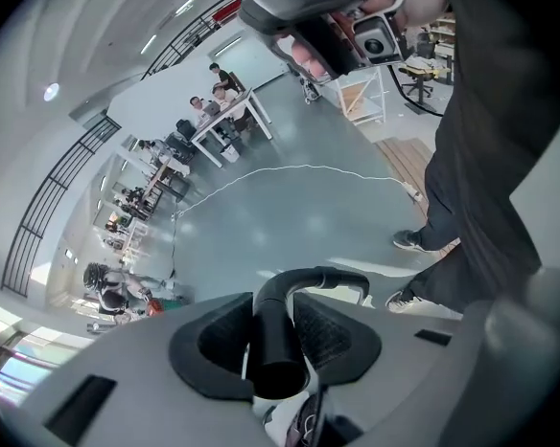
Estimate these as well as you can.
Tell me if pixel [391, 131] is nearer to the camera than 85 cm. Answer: No.
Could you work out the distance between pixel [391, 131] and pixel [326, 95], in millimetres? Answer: That's roughly 1270 mm.
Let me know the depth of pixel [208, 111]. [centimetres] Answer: About 190.0 cm from the camera.
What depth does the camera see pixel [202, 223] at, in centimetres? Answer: The depth is 200.5 cm.
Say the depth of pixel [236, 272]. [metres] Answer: It's 1.330 m away.
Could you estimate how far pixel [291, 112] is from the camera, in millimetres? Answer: Roughly 2308 mm from the viewpoint.
